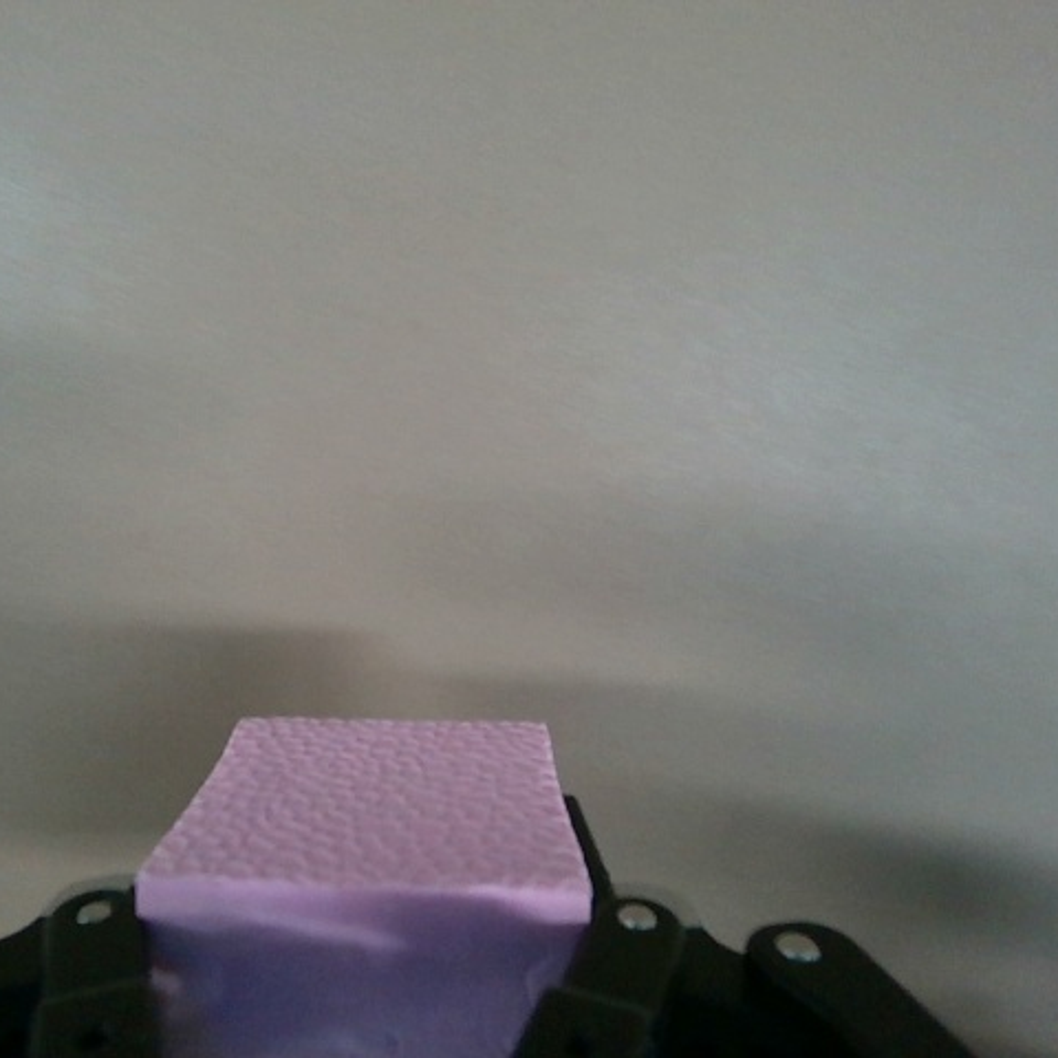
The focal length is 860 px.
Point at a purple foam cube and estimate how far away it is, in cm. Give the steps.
Location: (369, 887)
Edge pixels: (137, 888), (589, 888)
Size in the image = 589 − 137 = 452 px
Physical size ≈ 6.1 cm
Distance = focal length × physical size / size in the image = 860 × 6.1 / 452 = 11.6 cm
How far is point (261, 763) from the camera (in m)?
0.143
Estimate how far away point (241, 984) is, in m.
0.112
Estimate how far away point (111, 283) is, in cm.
21.9
